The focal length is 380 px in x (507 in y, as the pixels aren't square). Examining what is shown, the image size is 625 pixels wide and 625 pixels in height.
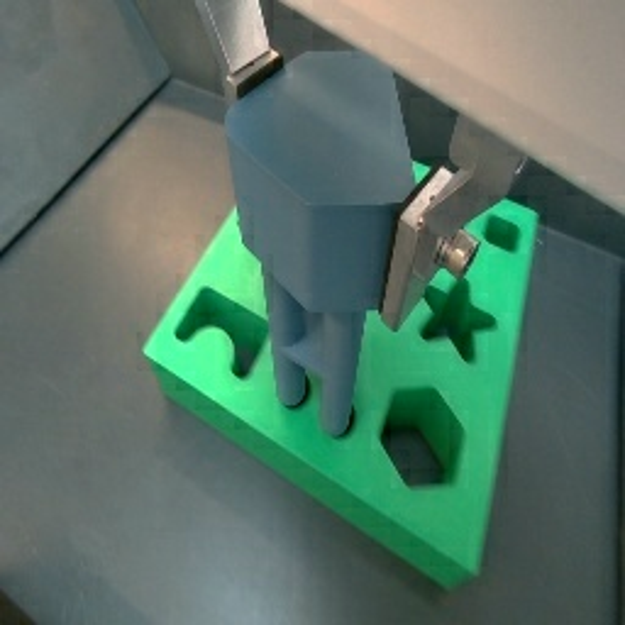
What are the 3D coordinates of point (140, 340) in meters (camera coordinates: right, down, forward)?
(-0.139, 0.018, 0.320)

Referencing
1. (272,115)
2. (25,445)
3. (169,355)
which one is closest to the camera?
(272,115)

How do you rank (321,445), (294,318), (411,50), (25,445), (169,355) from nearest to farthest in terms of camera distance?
(411,50)
(294,318)
(321,445)
(169,355)
(25,445)

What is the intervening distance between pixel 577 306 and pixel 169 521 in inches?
14.10

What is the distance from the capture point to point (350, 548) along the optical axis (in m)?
0.250

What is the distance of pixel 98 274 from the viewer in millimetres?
350

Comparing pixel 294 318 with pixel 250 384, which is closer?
pixel 294 318

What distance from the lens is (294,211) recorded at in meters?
0.118

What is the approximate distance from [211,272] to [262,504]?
0.433 ft

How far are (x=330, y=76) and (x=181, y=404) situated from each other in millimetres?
216

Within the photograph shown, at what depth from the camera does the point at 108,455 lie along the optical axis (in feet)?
0.910

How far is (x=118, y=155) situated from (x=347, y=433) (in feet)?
1.174

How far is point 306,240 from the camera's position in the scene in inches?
4.80

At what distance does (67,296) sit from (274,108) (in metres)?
0.293

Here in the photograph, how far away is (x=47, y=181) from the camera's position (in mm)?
390

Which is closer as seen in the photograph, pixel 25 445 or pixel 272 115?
pixel 272 115

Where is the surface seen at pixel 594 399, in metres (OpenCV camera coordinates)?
(0.226, 0.051, 0.295)

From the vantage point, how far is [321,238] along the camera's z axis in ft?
0.393

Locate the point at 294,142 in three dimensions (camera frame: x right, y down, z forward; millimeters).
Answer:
(-4, -42, 125)

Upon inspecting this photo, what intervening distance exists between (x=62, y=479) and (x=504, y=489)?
12.36 inches

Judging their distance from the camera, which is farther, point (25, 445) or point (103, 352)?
point (103, 352)

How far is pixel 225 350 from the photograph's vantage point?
25.9cm

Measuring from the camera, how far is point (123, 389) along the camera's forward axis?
30.0 cm
